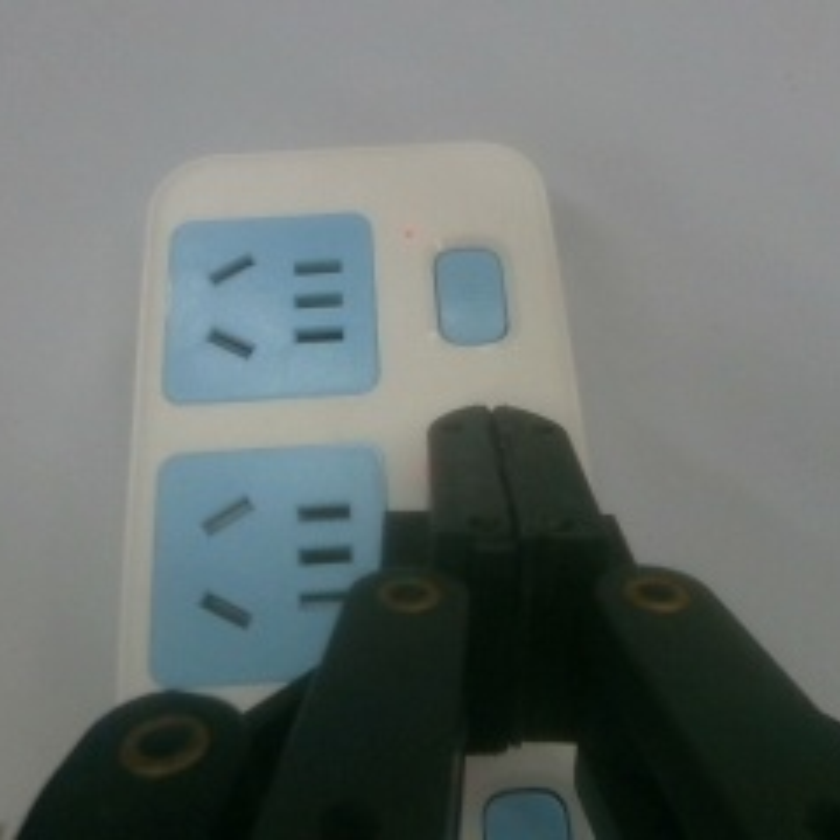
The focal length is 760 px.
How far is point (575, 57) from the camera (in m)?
0.18
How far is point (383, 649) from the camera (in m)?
0.07
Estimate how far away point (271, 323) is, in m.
0.12
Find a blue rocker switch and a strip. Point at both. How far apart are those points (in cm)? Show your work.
Blue rocker switch: at (470, 295), depth ≈ 12.7 cm
Strip: at (348, 351), depth ≈ 12.3 cm
Gap in the image plane ≈ 2.2 cm
Depth gap = 12.7 − 12.3 = 0.4 cm
Straight-line distance = √(gap in the image plane² + depth gap²) = √(2.2² + 0.4²) = 2.2 cm
